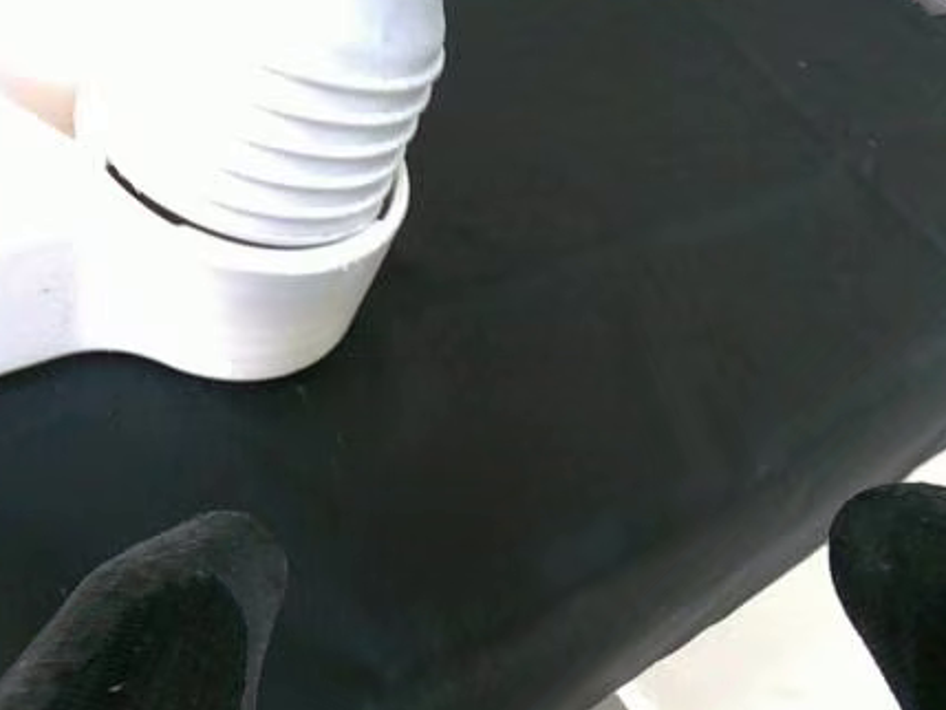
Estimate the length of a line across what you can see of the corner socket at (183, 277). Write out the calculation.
Physical size ≈ 6.3 cm
Edges: (76, 281), (376, 272)
Size in the image = √((376 − 76)² + (281 − 272)²) = 300 px
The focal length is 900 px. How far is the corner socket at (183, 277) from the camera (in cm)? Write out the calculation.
Depth = focal length × physical size ÷ size in the image = 900 × 6.3 ÷ 300 = 18.9 cm
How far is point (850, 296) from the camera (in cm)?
31.9
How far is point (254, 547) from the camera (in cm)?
9.3
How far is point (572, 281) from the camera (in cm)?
27.0
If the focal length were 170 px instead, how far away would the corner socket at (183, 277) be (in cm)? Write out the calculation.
Depth = focal length × physical size ÷ size in the image = 170 × 6.3 ÷ 300 = 3.6 cm
